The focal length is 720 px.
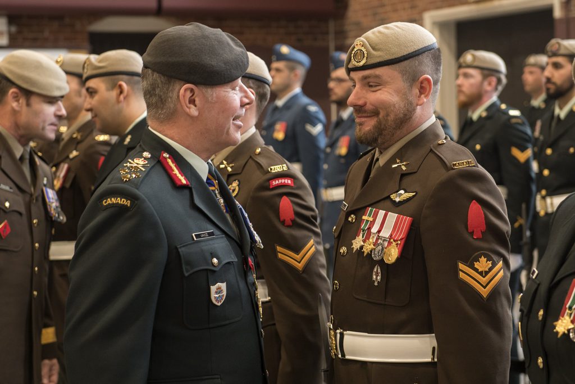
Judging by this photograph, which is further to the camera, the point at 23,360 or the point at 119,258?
the point at 23,360

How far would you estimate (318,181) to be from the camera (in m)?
6.49

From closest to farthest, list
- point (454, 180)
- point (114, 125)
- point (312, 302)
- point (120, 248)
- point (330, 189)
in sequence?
point (120, 248) → point (454, 180) → point (312, 302) → point (114, 125) → point (330, 189)

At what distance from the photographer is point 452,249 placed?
1.86 m

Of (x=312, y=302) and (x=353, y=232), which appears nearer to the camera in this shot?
(x=353, y=232)

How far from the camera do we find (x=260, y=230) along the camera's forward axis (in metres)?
2.48

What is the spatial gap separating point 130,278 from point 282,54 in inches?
223

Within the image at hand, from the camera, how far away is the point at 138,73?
11.2 ft

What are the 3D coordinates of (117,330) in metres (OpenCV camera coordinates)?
(-0.37, 0.30, 1.57)

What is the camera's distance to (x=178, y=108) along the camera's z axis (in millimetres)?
1781

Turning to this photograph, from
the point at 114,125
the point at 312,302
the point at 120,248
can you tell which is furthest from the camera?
the point at 114,125

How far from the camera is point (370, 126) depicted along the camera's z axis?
2.12 metres

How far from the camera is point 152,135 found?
1813 mm

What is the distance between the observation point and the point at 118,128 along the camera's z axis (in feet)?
11.0

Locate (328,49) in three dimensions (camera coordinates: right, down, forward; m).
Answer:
(0.61, -2.09, 10.62)

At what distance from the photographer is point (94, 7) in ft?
29.9

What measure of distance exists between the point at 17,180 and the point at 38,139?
12.8 inches

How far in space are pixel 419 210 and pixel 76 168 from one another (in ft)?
6.96

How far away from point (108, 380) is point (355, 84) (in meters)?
1.13

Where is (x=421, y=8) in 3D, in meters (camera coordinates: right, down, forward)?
(1.69, -2.30, 9.05)

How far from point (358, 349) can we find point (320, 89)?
8.83 metres

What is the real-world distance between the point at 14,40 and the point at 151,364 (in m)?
8.37

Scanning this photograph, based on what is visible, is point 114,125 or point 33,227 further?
point 114,125
